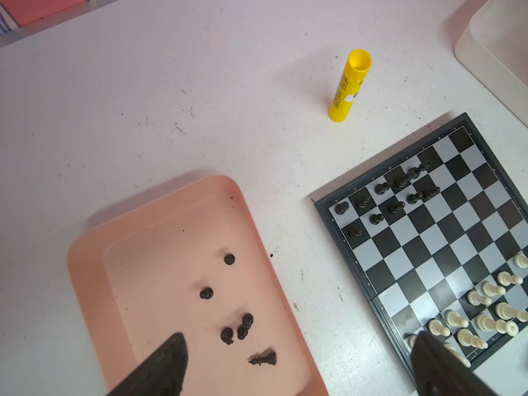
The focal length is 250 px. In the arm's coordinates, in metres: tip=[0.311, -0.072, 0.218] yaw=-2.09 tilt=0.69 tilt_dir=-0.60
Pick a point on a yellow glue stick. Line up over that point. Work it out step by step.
Yellow glue stick: pixel (358, 64)
Where the gripper would land: (283, 296)
Error right in the image ~ 0.076 m
Error up in the image ~ 0.229 m
Image right, in the arm's axes = (cos(yaw), sin(yaw)) = (cos(-2.09), sin(-2.09)) = (-0.496, -0.868)
Image up, in the arm's axes = (-sin(yaw), cos(yaw)) = (0.868, -0.496)
Move = error right * image right + error up * image up = 0.076 * (-0.496, -0.868) + 0.229 * (0.868, -0.496) = (0.161, -0.180) m
Target = tip + move = (0.311, -0.072) + (0.161, -0.180) = (0.472, -0.252) m
Length of the move = sqrt(0.161**2 + (-0.180)**2) = 0.241 m
Lined up already (within 0.02 m)? 0.241 >= 0.02, so no
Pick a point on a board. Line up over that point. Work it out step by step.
Board: pixel (438, 247)
Where the gripper would land: (283, 296)
Error right in the image ~ 0.191 m
Error up in the image ~ 0.054 m
Image right, in the arm's axes = (cos(yaw), sin(yaw)) = (cos(-2.09), sin(-2.09)) = (-0.496, -0.868)
Image up, in the arm's axes = (-sin(yaw), cos(yaw)) = (0.868, -0.496)
Move = error right * image right + error up * image up = 0.191 * (-0.496, -0.868) + 0.054 * (0.868, -0.496) = (-0.048, -0.193) m
Target = tip + move = (0.311, -0.072) + (-0.048, -0.193) = (0.263, -0.265) m
Length of the move = sqrt((-0.048)**2 + (-0.193)**2) = 0.199 m
Lined up already (within 0.02 m)? 0.199 >= 0.02, so no
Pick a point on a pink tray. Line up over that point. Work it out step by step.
Pink tray: pixel (143, 262)
Where the gripper would land: (283, 296)
Error right in the image ~ -0.165 m
Error up in the image ~ 0.037 m
Image right, in the arm's axes = (cos(yaw), sin(yaw)) = (cos(-2.09), sin(-2.09)) = (-0.496, -0.868)
Image up, in the arm's axes = (-sin(yaw), cos(yaw)) = (0.868, -0.496)
Move = error right * image right + error up * image up = -0.165 * (-0.496, -0.868) + 0.037 * (0.868, -0.496) = (0.114, 0.125) m
Target = tip + move = (0.311, -0.072) + (0.114, 0.125) = (0.425, 0.053) m
Length of the move = sqrt(0.114**2 + 0.125**2) = 0.169 m
Lined up already (within 0.02 m)? 0.169 >= 0.02, so no
